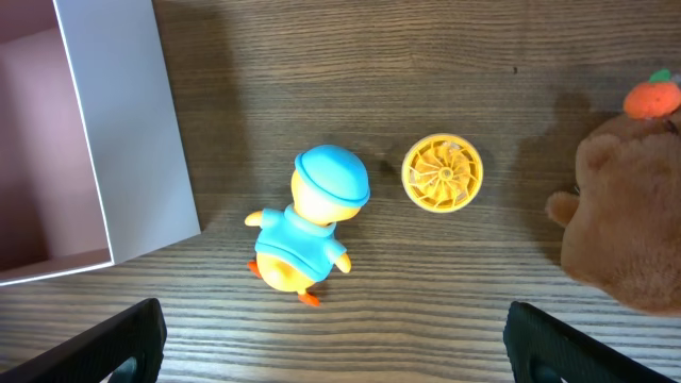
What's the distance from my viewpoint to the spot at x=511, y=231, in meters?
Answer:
About 0.243 meters from the camera.
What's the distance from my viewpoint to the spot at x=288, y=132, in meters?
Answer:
About 0.259 meters from the camera.
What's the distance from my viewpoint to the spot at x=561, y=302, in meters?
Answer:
About 0.241 meters from the camera.
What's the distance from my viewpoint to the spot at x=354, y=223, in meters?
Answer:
About 0.257 meters from the camera.
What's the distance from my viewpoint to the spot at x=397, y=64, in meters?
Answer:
About 0.245 meters from the camera.
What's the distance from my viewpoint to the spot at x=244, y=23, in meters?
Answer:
About 0.258 meters from the camera.
